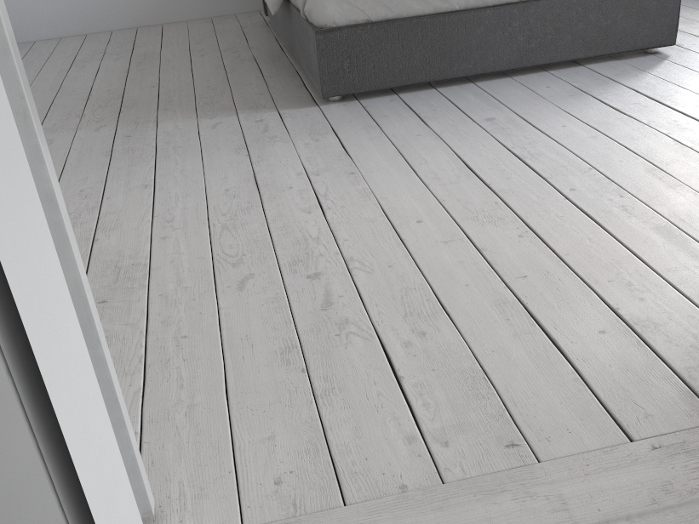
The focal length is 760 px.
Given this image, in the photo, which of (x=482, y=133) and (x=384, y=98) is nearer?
(x=482, y=133)

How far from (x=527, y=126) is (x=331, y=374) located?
5.22 feet

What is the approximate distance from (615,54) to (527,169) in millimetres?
1452

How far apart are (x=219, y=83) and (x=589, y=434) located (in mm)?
2885

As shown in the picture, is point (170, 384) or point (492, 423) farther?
point (170, 384)

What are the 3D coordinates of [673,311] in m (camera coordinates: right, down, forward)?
(0.71, 0.11, 1.66)

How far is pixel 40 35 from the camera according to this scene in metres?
5.23

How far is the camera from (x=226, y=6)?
212 inches

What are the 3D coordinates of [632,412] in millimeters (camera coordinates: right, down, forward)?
(520, 278, 1389)

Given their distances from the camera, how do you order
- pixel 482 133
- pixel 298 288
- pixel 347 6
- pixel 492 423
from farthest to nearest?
pixel 347 6
pixel 482 133
pixel 298 288
pixel 492 423

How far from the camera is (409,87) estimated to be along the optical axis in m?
3.39

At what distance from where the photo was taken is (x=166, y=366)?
166 centimetres

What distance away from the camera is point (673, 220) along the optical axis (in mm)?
2042

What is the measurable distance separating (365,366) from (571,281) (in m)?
0.57

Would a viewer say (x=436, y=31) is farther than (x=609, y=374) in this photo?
Yes

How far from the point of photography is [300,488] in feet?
4.25

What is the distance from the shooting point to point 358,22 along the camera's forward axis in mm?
3140

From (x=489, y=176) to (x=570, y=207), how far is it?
338 mm

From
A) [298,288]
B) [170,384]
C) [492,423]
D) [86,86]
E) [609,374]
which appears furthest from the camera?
[86,86]

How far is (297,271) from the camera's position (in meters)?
1.98

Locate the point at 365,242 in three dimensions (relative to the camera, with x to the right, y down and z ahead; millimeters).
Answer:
(45, -53, 2089)

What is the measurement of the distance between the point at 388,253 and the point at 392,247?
3cm

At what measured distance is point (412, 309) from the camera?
5.80ft
